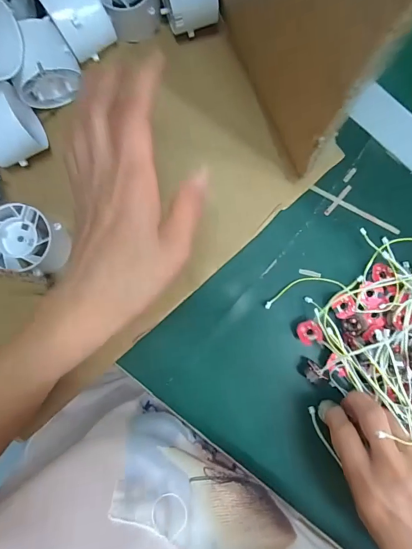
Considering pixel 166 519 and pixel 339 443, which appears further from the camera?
pixel 339 443

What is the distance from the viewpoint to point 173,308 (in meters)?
0.29

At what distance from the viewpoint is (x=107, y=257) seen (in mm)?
185

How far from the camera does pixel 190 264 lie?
285 mm

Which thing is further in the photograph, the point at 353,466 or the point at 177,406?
the point at 177,406

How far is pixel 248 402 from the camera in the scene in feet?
0.98

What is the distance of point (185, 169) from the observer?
0.915ft

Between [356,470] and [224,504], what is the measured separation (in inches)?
3.90

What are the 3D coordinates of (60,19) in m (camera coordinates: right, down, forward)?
(-0.100, -0.175, 0.244)

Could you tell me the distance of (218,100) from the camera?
0.29 meters

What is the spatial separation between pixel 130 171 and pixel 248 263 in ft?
0.47

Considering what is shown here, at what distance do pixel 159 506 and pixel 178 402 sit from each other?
129 millimetres

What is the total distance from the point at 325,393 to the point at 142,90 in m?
0.26

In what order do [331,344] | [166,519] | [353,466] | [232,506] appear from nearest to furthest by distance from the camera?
1. [166,519]
2. [232,506]
3. [353,466]
4. [331,344]

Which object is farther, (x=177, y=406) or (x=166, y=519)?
(x=177, y=406)

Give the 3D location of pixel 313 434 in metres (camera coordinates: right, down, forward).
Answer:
(0.093, 0.138, 0.290)

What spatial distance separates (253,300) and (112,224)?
151 mm

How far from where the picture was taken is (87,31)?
0.26 meters

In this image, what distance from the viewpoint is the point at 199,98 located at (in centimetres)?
28.7

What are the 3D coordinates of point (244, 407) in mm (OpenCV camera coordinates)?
(34, 117, 298)

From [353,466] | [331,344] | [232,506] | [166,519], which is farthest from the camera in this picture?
[331,344]

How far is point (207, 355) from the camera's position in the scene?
11.56 inches

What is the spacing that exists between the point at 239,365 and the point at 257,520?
11.7 centimetres
